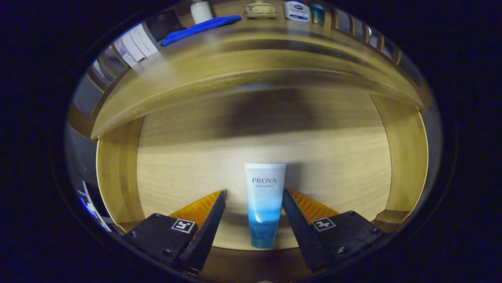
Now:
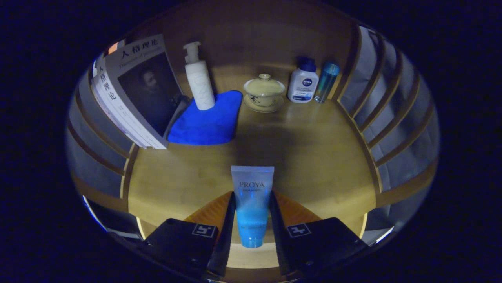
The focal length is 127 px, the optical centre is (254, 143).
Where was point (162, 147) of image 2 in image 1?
[154, 51]
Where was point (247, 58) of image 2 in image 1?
out of view
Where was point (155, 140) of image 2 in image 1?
[150, 45]
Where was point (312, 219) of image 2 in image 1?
on the gripper
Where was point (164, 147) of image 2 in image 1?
[156, 50]
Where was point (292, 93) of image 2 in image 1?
[288, 13]
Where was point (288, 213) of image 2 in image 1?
on the gripper
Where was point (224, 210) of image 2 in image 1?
on the gripper
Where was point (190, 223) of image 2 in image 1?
on the gripper
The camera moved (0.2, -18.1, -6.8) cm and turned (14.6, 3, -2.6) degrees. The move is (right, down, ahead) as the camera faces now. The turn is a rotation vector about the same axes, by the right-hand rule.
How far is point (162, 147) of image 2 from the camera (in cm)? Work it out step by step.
In image 1: (154, 51)
Lens distortion: too large to triangulate
Depth ≈ 20.5 cm
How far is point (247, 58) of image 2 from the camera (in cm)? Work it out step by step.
In image 1: out of view, so can't triangulate
Depth ≈ 19.4 cm
